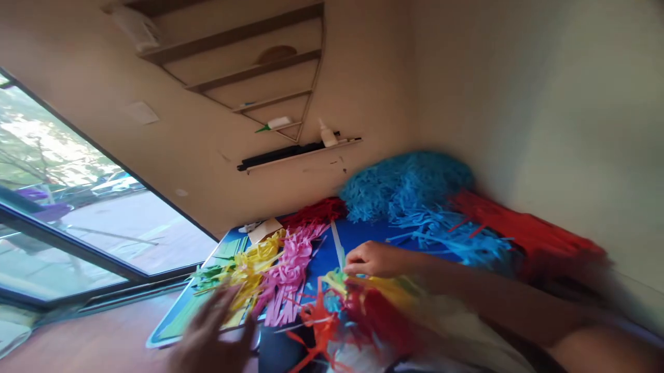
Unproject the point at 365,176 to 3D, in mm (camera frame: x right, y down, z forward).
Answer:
(135, -59, 752)

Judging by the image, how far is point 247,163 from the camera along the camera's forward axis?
722mm

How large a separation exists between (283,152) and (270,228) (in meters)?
0.491

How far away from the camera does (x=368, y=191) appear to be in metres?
0.728

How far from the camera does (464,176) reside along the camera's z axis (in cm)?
64.9

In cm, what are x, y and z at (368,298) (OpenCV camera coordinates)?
(6.9, 31.6, 34.7)

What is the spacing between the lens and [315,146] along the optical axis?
70.7 centimetres

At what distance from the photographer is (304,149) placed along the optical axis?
2.309ft

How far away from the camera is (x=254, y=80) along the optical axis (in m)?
0.610

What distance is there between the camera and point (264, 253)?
2.160 ft

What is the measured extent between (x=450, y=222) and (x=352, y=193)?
0.397 metres

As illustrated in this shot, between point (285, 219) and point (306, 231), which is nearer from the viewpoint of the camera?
point (306, 231)

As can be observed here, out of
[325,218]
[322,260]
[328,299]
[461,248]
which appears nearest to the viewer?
[328,299]

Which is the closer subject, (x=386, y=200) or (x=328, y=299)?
(x=328, y=299)

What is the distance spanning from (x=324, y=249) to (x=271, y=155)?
1.825 feet

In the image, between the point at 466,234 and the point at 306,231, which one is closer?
the point at 466,234

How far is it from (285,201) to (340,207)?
464mm

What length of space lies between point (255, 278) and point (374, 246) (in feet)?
1.637

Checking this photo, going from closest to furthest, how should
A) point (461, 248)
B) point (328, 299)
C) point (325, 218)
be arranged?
point (328, 299) → point (461, 248) → point (325, 218)

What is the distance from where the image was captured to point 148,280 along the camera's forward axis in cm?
129.1

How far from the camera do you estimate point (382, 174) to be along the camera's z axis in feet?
2.394

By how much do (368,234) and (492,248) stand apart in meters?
0.354

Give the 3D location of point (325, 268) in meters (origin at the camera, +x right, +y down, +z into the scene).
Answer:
(-0.034, 0.361, 0.538)
